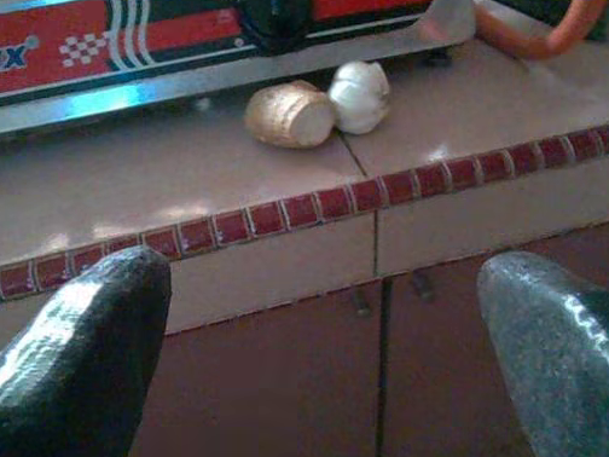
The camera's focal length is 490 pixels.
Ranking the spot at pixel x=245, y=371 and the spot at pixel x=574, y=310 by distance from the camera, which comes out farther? the spot at pixel x=245, y=371
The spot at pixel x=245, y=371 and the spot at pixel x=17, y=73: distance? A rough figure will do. ~284mm
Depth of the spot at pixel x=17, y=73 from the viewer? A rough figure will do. ~306mm
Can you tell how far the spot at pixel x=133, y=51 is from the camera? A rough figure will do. ~313mm
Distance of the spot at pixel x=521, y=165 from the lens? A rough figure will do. ~292mm
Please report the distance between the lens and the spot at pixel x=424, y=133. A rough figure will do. ~310mm
